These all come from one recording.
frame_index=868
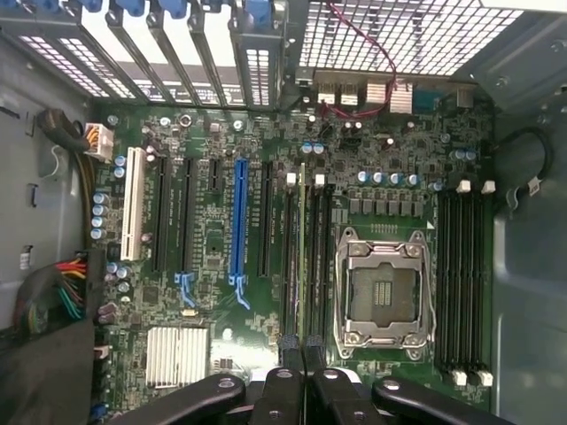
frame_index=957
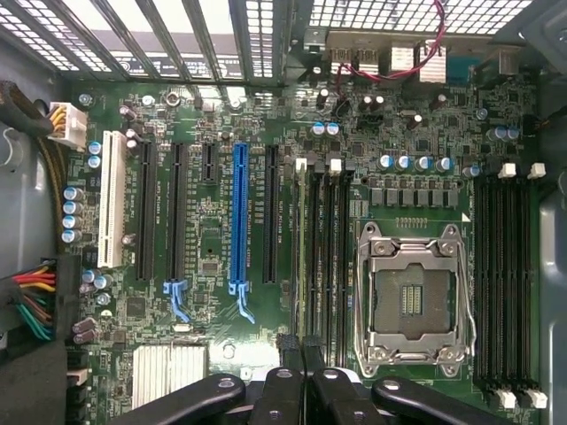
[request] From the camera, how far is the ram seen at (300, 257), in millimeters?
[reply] about 229 mm
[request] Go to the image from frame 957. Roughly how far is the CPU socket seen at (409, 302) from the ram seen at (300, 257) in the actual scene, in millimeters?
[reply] about 79 mm
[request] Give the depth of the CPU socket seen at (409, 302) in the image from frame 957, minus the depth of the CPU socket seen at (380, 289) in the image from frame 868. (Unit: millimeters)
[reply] -44 mm
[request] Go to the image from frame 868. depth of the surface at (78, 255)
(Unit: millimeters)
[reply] about 247 mm
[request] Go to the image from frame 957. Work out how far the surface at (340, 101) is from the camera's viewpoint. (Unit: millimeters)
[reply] about 222 mm
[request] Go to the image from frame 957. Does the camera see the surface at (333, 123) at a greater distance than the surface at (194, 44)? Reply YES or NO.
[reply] YES
